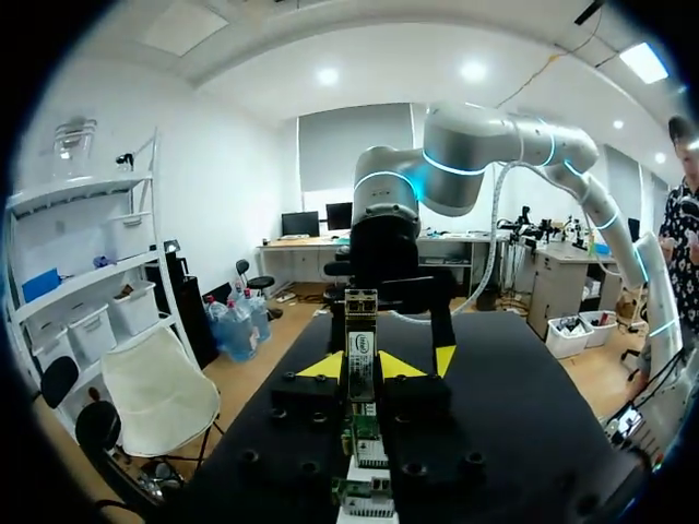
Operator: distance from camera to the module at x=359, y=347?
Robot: 11 cm.
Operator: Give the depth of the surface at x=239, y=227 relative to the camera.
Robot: 242 cm.
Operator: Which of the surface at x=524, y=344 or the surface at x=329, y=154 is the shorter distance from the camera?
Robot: The surface at x=524, y=344.
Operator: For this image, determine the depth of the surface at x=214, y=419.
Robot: 63 cm.
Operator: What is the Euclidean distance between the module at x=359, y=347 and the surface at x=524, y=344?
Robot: 59 cm.
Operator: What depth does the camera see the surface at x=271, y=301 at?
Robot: 286 cm.
